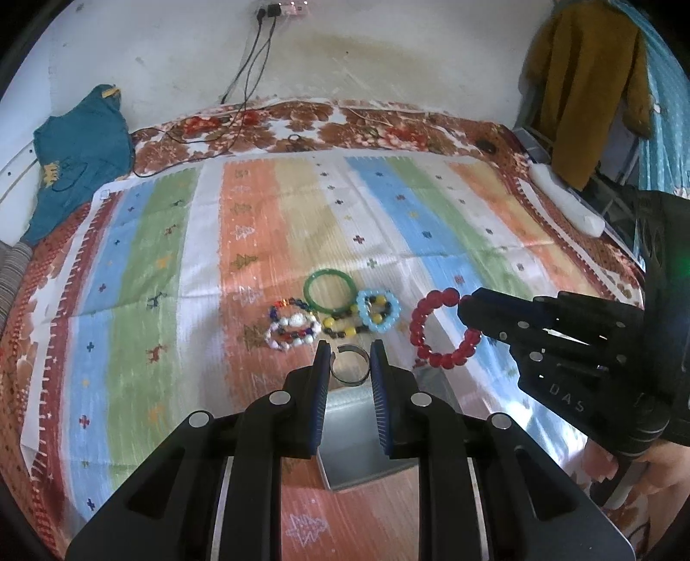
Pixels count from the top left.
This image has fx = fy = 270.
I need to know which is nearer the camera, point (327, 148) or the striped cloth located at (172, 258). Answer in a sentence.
For point (327, 148) versus the striped cloth located at (172, 258), closer to the camera is the striped cloth located at (172, 258).
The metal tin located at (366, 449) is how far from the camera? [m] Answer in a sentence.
Along the camera's viewing axis, the metal tin located at (366, 449) is 0.243 m out.
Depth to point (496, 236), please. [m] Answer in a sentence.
As far as I can tell, point (496, 236) is 0.538 m from the camera.
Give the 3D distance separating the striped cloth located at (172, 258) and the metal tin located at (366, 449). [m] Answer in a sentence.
The segment joining the striped cloth located at (172, 258) and the metal tin located at (366, 449) has a length of 0.394 m.
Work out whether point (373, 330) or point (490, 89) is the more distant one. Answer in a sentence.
Checking point (373, 330) against point (490, 89), the farther from the camera turns out to be point (490, 89).
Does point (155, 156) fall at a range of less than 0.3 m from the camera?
no
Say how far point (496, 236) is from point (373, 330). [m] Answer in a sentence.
Point (496, 236) and point (373, 330) are 0.405 m apart.
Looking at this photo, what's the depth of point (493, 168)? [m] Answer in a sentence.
Point (493, 168) appears at a camera distance of 0.765 m.
